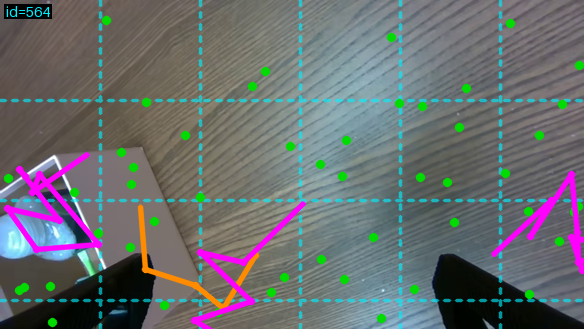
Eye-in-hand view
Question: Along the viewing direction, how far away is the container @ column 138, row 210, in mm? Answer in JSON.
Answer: {"value_mm": 322}

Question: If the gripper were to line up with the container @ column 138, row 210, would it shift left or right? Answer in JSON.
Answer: {"value": "left"}

